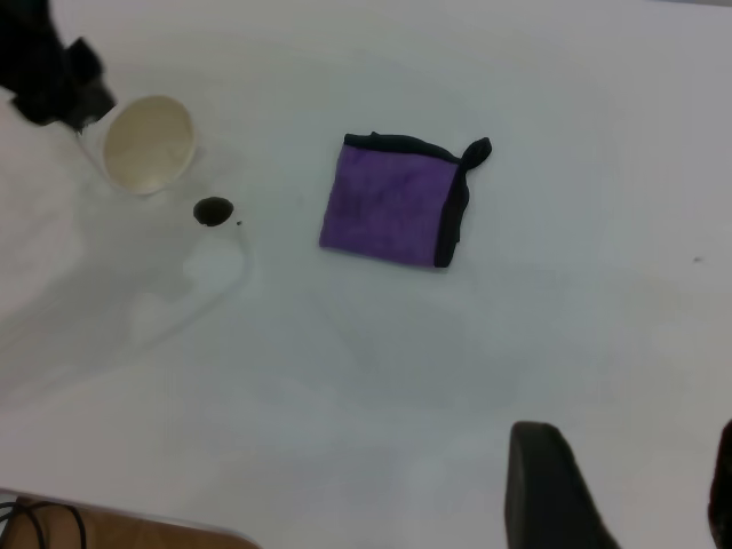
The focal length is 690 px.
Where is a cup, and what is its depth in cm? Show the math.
Position in the image: (142, 142)
Edges: (101, 172), (190, 115)
Apparent size = √((190 - 101)² + (172 - 115)²) = 106 px
Real size ≈ 8.9 cm
Depth = focal length · real size / apparent size = 690 · 8.9 / 106 = 57.9 cm
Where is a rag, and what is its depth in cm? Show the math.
Position in the image: (395, 207)
Edges: (334, 178), (467, 206)
Apparent size = √((467 - 334)² + (206 - 178)²) = 136 px
Real size ≈ 11.7 cm
Depth = focal length · real size / apparent size = 690 · 11.7 / 136 = 59.4 cm
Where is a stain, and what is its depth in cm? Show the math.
Position in the image: (212, 212)
Edges: (193, 212), (232, 212)
Apparent size = 232 - 193 = 39 px
Real size ≈ 3.4 cm
Depth = focal length · real size / apparent size = 690 · 3.4 / 39 = 60.2 cm
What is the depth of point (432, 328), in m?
0.528
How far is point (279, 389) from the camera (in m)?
0.508
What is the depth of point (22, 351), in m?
0.536
